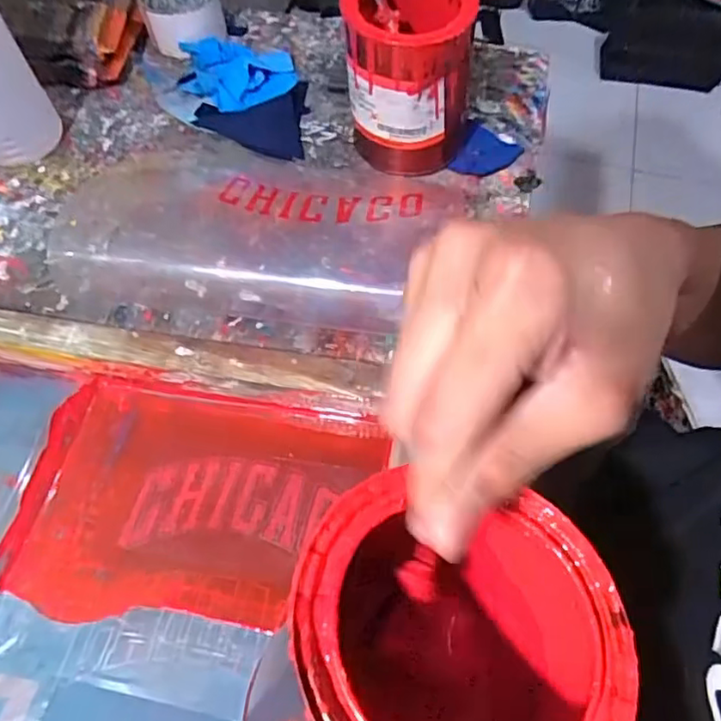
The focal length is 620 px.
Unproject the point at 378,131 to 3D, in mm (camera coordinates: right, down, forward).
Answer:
(20, -204, 555)

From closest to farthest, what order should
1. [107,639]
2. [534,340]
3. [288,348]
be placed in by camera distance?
[534,340] < [107,639] < [288,348]

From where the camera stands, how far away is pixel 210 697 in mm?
386

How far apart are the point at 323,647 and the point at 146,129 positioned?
0.593 meters

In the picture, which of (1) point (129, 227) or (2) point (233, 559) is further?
(1) point (129, 227)

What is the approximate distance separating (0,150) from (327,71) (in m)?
0.323

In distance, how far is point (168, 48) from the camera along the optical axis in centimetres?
69.3

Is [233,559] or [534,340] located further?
[233,559]

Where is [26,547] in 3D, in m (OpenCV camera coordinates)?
(-0.219, 0.126, 0.435)

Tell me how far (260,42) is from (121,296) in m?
0.357

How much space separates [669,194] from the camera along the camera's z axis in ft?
4.643

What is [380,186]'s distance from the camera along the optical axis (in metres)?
0.588

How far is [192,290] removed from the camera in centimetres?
53.6

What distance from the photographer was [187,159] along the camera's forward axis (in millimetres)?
608

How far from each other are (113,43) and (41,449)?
434 mm

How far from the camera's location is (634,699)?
180mm

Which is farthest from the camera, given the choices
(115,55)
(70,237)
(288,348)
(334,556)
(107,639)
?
(115,55)

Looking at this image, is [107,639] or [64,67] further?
[64,67]

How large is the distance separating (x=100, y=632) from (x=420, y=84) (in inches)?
18.26

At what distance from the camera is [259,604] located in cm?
40.8

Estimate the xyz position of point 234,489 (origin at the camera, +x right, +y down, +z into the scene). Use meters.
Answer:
(-0.086, 0.092, 0.448)

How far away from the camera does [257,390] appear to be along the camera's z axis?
458 mm

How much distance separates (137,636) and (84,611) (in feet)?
0.129
